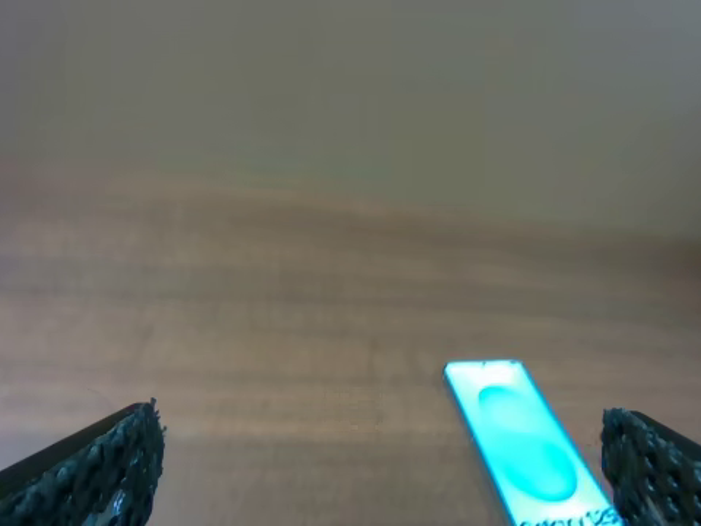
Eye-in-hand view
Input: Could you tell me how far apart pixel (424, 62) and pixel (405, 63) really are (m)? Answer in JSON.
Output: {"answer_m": 0.022}
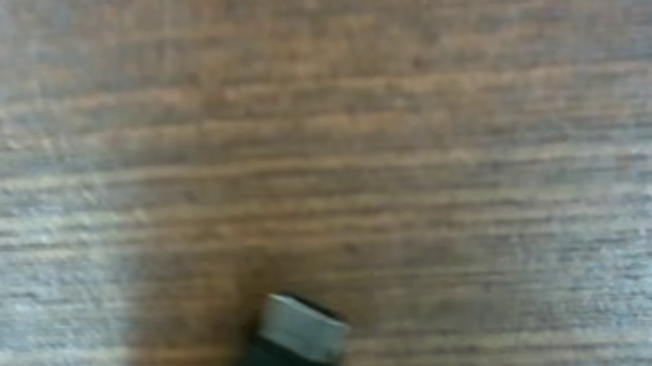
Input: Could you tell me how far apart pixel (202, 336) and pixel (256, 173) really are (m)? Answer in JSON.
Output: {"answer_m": 0.025}
